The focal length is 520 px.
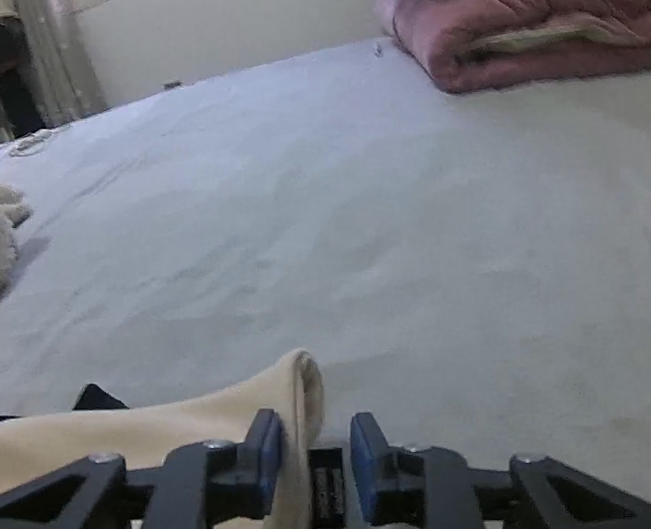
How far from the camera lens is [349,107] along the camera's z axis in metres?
0.687

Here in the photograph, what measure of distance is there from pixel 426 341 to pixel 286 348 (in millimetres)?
76

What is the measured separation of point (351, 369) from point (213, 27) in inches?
91.61

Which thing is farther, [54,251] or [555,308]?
[54,251]

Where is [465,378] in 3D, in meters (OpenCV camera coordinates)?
(0.064, 0.052, 0.229)

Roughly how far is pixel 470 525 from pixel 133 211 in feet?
1.728

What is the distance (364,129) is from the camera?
0.578 meters

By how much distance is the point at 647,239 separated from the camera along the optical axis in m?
0.281

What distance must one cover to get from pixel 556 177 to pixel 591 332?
7.27 inches

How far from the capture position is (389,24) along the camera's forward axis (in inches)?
37.74

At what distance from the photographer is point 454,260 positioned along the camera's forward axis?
12.36 inches

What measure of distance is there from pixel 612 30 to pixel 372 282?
0.562 m

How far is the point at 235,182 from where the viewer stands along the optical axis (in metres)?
0.530

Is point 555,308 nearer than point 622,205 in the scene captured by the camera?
Yes

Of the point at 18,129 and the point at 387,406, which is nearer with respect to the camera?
the point at 387,406

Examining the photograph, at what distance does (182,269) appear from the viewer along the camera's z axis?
39.1 cm

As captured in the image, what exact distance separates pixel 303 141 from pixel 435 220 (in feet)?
0.909

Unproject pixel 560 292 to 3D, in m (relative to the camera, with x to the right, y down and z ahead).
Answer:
(0.128, 0.014, 0.264)

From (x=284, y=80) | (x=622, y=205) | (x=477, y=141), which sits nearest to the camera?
(x=622, y=205)

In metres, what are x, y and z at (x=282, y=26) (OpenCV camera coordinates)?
(-0.185, -1.077, 2.178)

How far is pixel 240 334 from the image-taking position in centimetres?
30.1

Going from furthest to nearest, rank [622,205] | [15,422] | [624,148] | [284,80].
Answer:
1. [284,80]
2. [624,148]
3. [622,205]
4. [15,422]

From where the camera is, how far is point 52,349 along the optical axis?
1.096 ft
